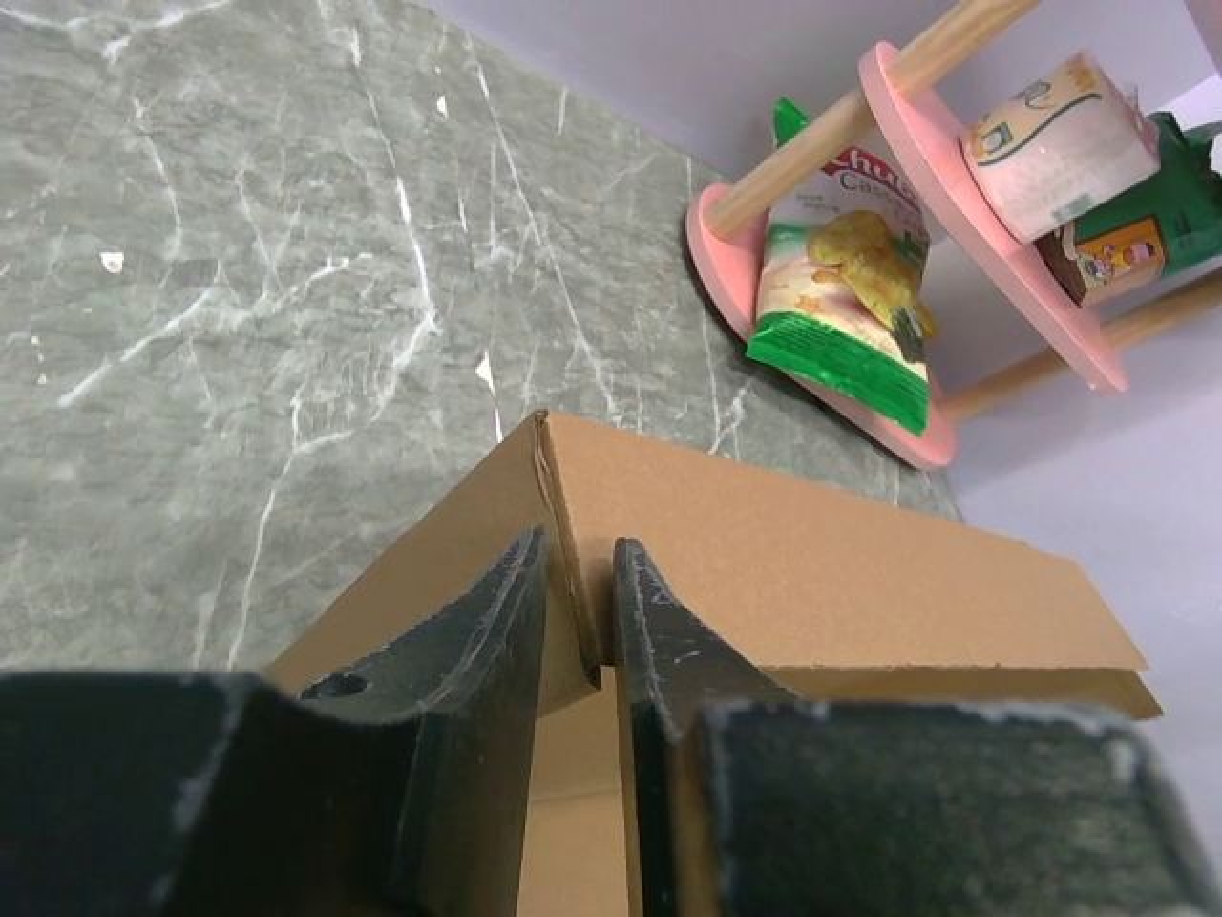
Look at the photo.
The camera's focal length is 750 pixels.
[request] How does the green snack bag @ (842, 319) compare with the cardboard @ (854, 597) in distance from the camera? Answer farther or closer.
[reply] farther
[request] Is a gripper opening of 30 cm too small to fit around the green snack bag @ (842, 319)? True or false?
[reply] false
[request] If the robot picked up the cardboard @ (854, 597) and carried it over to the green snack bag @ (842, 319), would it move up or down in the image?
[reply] up
